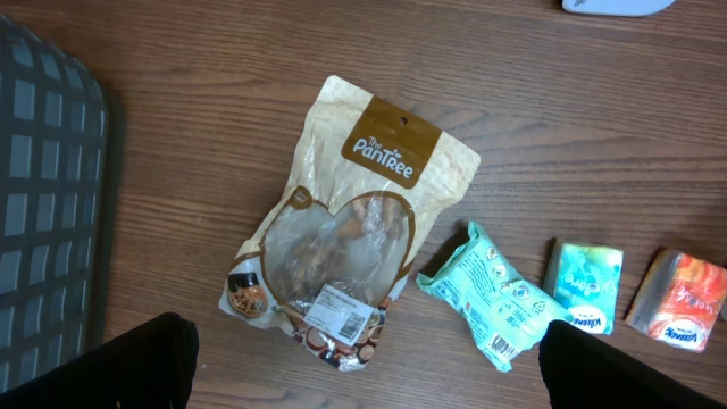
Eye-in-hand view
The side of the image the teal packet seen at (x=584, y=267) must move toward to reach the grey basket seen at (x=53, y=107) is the left.
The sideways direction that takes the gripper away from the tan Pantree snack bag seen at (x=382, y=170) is left.
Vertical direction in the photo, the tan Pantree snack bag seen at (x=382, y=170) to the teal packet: down.
